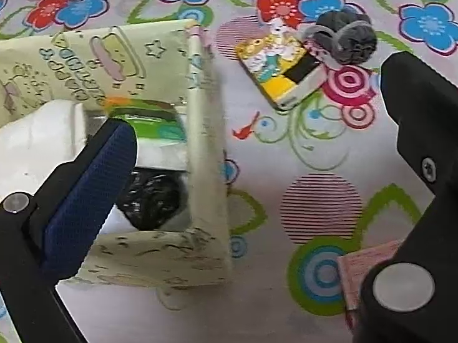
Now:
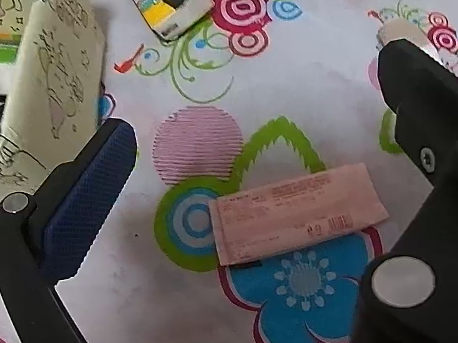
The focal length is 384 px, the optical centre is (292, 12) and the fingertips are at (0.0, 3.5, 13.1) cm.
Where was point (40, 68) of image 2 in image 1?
[210, 156]
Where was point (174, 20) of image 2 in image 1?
[294, 94]
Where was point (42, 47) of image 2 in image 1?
[207, 135]
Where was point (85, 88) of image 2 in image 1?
[219, 159]
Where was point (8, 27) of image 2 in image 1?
[126, 91]
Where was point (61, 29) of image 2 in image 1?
[211, 111]
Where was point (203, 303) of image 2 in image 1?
[331, 342]
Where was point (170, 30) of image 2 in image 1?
[288, 101]
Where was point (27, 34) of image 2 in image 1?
[192, 121]
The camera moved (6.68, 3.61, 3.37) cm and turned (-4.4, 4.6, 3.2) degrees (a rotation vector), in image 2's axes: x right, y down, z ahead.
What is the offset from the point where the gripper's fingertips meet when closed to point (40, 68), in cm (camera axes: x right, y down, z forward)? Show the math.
Match in image 1: (210, 156)
Lens distortion: too large to triangulate
Estimated depth ~ 15.3 cm
Right of the camera ~ -12.0 cm
Down from the camera ~ 2.7 cm
From the fingertips = (right, down, depth) - fingertips = (-12.0, 2.7, 15.3) - (0.0, 3.5, 13.1) = (-12.0, -0.8, 2.2) cm
Between the fingers? no
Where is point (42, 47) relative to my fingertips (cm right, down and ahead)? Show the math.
Match in image 1: (207, 135)
Lens distortion: too large to triangulate
Estimated depth ~ 16.1 cm
Right of the camera ~ -12.4 cm
Down from the camera ~ 1.7 cm
From the fingertips = (right, down, depth) - fingertips = (-12.4, 1.7, 16.1) - (0.0, 3.5, 13.1) = (-12.4, -1.8, 3.0) cm
Between the fingers? no
